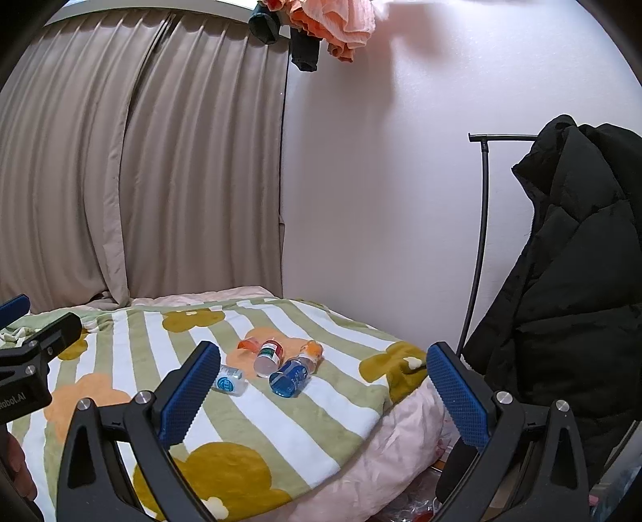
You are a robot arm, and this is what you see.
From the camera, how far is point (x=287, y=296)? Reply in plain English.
Around 59.1 inches.
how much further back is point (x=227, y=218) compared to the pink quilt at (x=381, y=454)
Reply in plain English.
It's 35.3 inches farther away.
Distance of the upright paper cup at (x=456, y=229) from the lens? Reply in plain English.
I can't spot any upright paper cup.
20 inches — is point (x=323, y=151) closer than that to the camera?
No
